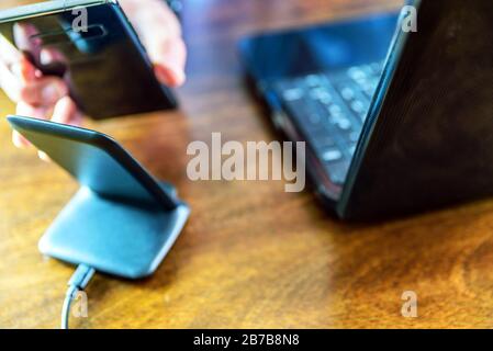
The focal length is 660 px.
- I'd like the real length of the wireless charging stand, please.
A. 74mm
B. 127mm
- B
- What's the minimum gripper opening that fits around the wireless charging stand?
A. 28mm
B. 47mm
C. 80mm
D. 16mm
- C
